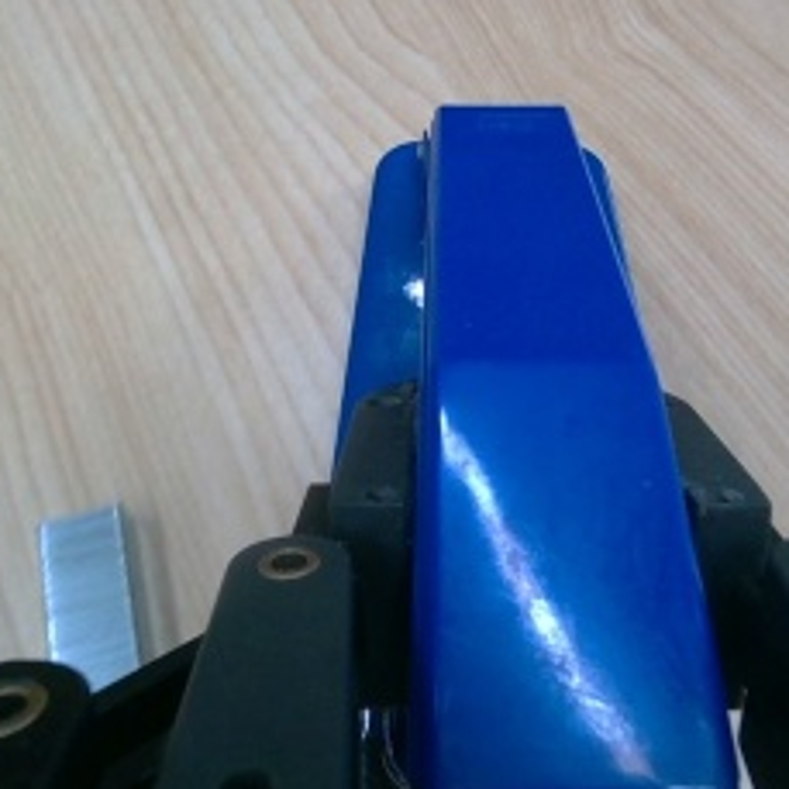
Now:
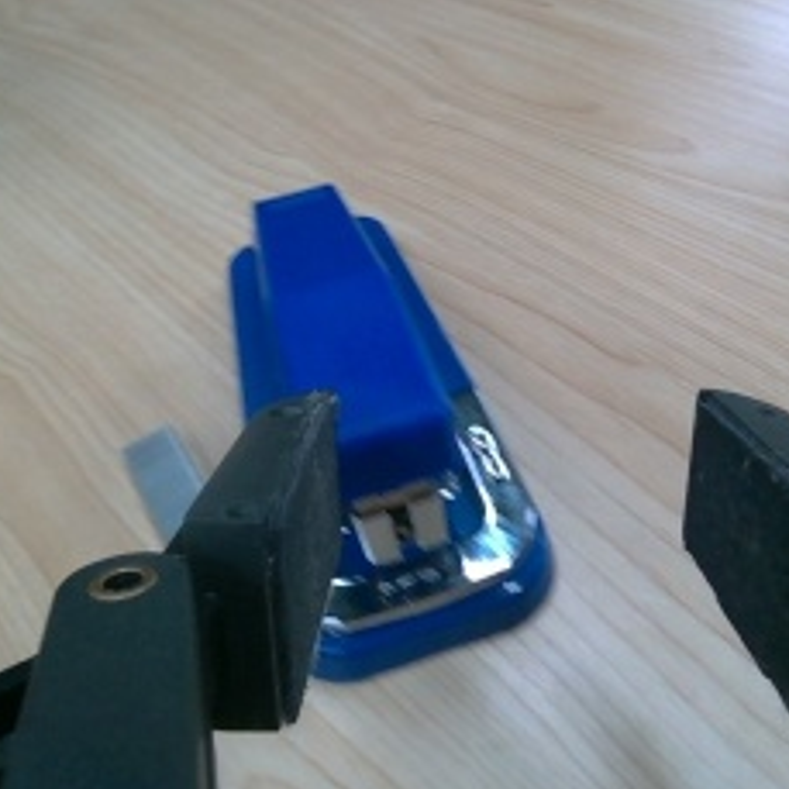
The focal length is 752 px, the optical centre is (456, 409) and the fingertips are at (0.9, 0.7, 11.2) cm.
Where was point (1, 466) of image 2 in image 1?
out of view
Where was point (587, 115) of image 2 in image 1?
out of view
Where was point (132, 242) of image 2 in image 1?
[165, 129]
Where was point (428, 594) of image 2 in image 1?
out of view
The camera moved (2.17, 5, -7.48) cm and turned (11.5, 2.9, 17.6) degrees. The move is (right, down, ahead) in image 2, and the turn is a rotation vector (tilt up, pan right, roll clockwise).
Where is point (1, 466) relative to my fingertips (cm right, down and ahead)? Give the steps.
Match in image 1: out of view, so can't triangulate
Depth ≈ 19.0 cm
Right of the camera = (x - centre x) · depth / focal length = (1 - 456) · 19.0 / 752 = -11.5 cm
Down from the camera = (y - centre y) · depth / focal length = (466 - 409) · 19.0 / 752 = 1.4 cm
Offset = (right, down, depth) - fingertips = (-11.5, 1.4, 19.0) - (0.9, 0.7, 11.2) = (-12.4, 0.7, 7.8) cm
If I closed now, would that point be between the fingertips? no
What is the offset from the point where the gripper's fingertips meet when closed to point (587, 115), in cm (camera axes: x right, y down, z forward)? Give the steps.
Match in image 1: out of view, so can't triangulate
Depth ≈ 27.6 cm
Right of the camera = (x - centre x) · depth / focal length = (587 - 456) · 27.6 / 752 = 4.8 cm
Down from the camera = (y - centre y) · depth / focal length = (115 - 409) · 27.6 / 752 = -10.8 cm
Offset = (right, down, depth) - fingertips = (4.8, -10.8, 27.6) - (0.9, 0.7, 11.2) = (3.9, -11.5, 16.4) cm
If I closed now, would that point be between the fingertips? no
